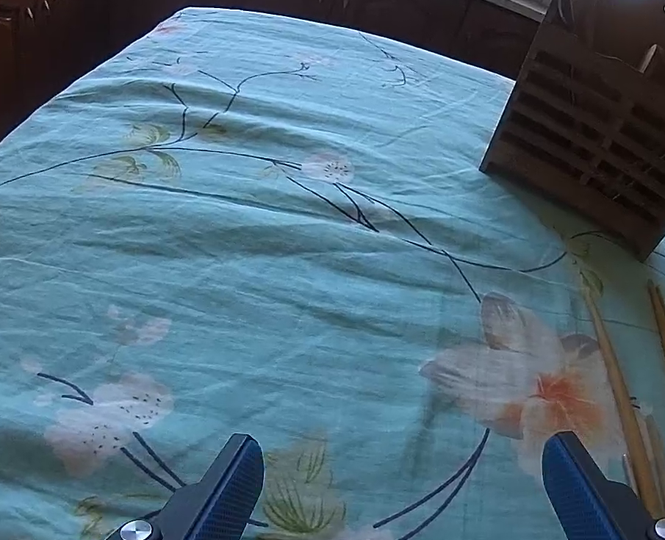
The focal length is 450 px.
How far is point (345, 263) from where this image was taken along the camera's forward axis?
7.87 inches

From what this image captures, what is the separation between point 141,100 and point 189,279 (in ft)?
0.579

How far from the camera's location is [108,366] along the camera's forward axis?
142 millimetres

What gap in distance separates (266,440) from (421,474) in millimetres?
52

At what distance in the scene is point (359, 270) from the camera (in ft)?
0.653

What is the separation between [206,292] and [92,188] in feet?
0.311

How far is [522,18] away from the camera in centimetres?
103.9

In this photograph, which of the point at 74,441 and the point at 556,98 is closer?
the point at 74,441

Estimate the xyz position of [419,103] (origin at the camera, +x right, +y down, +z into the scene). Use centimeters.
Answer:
(6.8, -14.0, 35.6)

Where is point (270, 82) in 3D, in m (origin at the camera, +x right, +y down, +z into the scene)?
(-0.052, -0.146, 0.330)

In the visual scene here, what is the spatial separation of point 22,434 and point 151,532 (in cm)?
8.1

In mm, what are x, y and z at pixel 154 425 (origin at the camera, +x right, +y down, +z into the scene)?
(-58, 47, 131)

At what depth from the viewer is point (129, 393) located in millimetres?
136

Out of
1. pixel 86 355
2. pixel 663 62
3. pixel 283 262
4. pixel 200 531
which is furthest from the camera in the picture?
pixel 663 62

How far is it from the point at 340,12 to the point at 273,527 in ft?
4.190

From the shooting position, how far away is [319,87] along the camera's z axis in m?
0.339

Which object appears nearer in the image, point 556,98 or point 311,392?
point 311,392

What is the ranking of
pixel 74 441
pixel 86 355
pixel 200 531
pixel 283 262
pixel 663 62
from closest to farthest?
pixel 200 531, pixel 74 441, pixel 86 355, pixel 283 262, pixel 663 62

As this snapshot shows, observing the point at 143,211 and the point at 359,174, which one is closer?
the point at 143,211

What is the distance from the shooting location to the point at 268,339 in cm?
16.4

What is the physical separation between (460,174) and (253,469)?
23.6 centimetres

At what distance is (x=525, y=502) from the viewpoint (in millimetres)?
132

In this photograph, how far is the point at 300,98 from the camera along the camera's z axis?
31.8 cm
